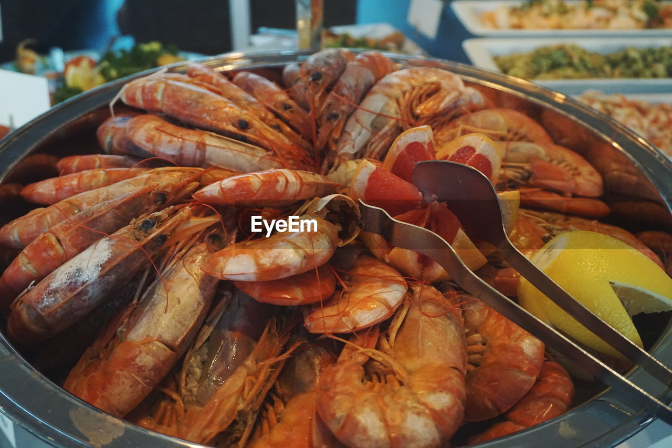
the orange prawn shell at pixel [499, 362] - width: 0.04m.
the prawn at pixel [91, 275] physical width: 0.03m.
3D distance between the prawn at pixel [91, 275] and the orange prawn shell at pixel [499, 362]: 0.22m.
the orange prawn shell at pixel [499, 362] depth value: 0.34m.
estimated depth of the prawn at pixel [91, 275]: 0.35m.
